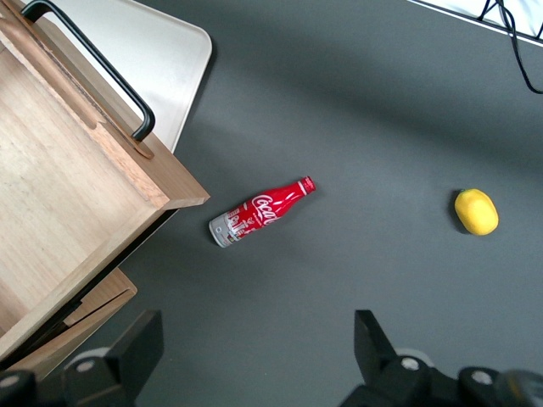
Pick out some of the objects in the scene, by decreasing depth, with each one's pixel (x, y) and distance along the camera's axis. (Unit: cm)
white tray: [165, 58]; 56.5 cm
red coca-cola bottle: [268, 207]; 53.8 cm
yellow lemon: [475, 209]; 53.0 cm
wooden drawer cabinet: [76, 190]; 35.8 cm

